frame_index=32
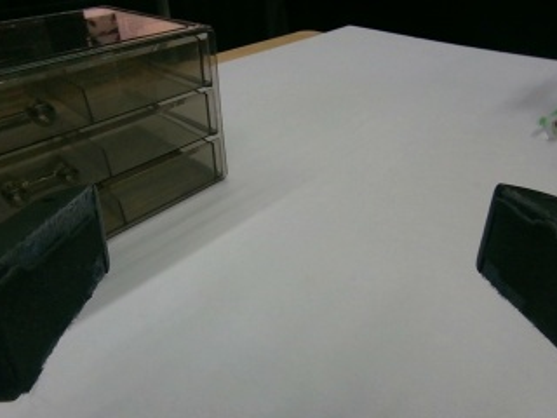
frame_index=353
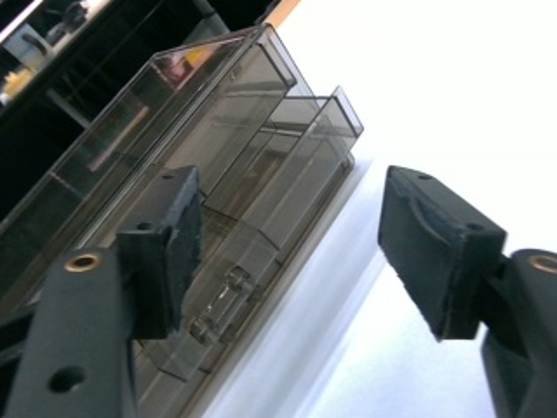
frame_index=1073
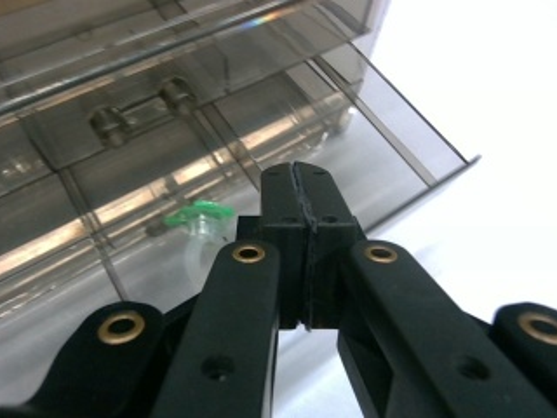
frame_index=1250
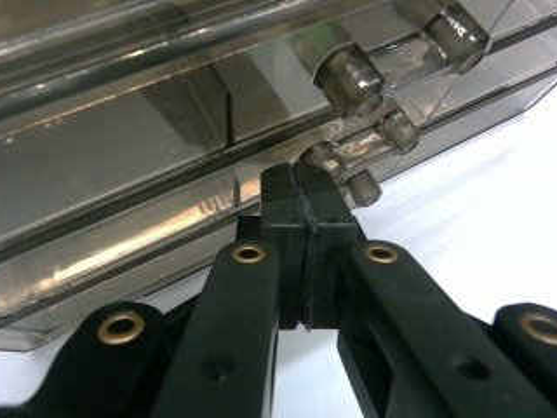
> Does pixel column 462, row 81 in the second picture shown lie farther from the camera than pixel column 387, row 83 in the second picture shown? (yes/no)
no
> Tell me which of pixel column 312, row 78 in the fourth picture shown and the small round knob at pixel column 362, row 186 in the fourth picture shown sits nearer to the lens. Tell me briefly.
Pixel column 312, row 78 in the fourth picture shown.
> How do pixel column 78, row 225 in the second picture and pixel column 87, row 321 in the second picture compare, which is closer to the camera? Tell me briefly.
pixel column 87, row 321 in the second picture
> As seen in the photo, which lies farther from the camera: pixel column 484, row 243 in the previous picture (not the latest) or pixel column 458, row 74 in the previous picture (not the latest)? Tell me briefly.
I'd go with pixel column 458, row 74 in the previous picture (not the latest).
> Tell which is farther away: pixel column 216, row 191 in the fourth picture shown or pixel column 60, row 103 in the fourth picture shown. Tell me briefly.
Pixel column 216, row 191 in the fourth picture shown is further away.
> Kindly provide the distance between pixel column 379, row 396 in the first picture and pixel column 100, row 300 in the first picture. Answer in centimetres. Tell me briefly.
About 14.2cm apart.
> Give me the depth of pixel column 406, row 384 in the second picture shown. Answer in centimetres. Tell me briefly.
About 15.5cm.
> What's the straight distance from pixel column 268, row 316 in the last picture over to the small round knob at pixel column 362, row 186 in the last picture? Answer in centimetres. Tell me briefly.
They're about 7.6cm apart.
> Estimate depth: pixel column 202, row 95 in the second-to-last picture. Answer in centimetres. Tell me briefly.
14.5cm, roughly.
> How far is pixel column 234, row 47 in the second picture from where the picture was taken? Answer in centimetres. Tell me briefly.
19.5cm, roughly.
